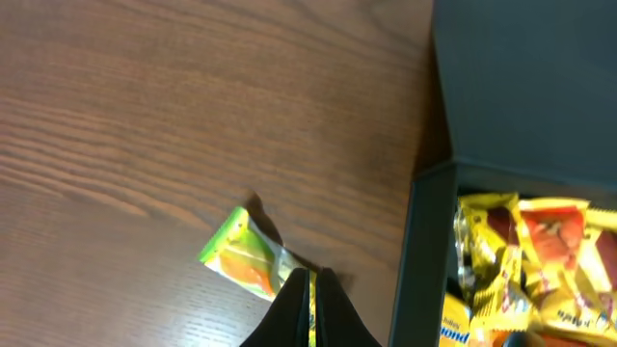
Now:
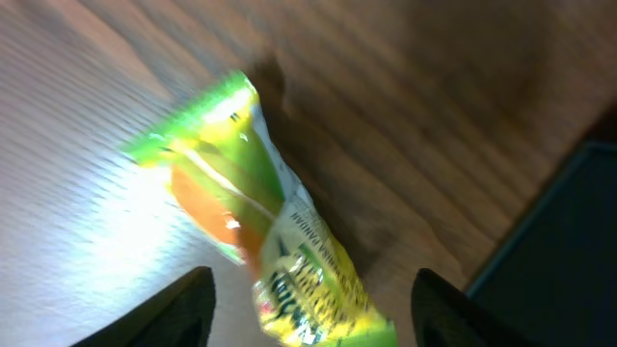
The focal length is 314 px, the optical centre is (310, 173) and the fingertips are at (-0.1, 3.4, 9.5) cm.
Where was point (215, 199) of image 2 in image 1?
[243, 263]
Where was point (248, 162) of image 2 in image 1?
[248, 240]
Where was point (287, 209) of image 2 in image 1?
[278, 260]
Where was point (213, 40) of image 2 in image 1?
[224, 198]
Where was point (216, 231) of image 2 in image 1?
[247, 279]
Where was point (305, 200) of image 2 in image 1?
[285, 253]
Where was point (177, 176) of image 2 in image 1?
[223, 260]
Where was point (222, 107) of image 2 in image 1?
[234, 223]
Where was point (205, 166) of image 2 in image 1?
[234, 249]
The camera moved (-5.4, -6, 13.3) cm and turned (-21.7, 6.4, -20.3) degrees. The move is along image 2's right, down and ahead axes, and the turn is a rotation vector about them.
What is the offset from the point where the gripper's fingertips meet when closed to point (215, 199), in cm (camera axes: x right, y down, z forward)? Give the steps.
Same point in image 1: (243, 263)
Lens distortion: small
With the camera's turn undone = (243, 263) rotated by (21.7, -6.4, 20.3) degrees = (201, 109)
Shift in y = 109 - 199 = -90 px
Pixels from centre = 109 - 173 = -64 px
Depth = (focal length * move down - pixels from centre * move ahead) / shift = (314 * (-6) - (-64) * 13.3) / (-90) = (-1884 - (-851.2)) / (-90) = -1032.8 / (-90) = 11.5 cm
Right of the camera = (x - centre x) * depth / focal length = (215 - 310) * 11.5 / 314 = -3.5 cm
Down from the camera = (y - centre y) * depth / focal length = (199 - 173) * 11.5 / 314 = 1.0 cm
From the fingertips = (right, down, depth) - fingertips = (-3.5, 1.0, 11.5) - (-0.1, 3.4, 9.5) = (-3.4, -2.4, 2.0) cm
Between the fingers? no
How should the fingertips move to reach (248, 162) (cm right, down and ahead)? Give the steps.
Same point in image 1: (248, 240)
Lens distortion: small
With the camera's turn undone = (248, 240) rotated by (21.7, -6.4, 20.3) degrees = (212, 89)
Shift in y = 89 - 162 = -73 px
Pixels from centre = 89 - 173 = -84 px
Depth = (focal length * move down - pixels from centre * move ahead) / shift = (314 * (-6) - (-84) * 13.3) / (-73) = (-1884 - (-1117.2)) / (-73) = -766.8 / (-73) = 10.5 cm
Right of the camera = (x - centre x) * depth / focal length = (248 - 310) * 10.5 / 314 = -2.1 cm
Down from the camera = (y - centre y) * depth / focal length = (162 - 173) * 10.5 / 314 = -0.4 cm
From the fingertips = (right, down, depth) - fingertips = (-2.1, -0.4, 10.5) - (-0.1, 3.4, 9.5) = (-2.0, -3.8, 1.0) cm
Between the fingers? no
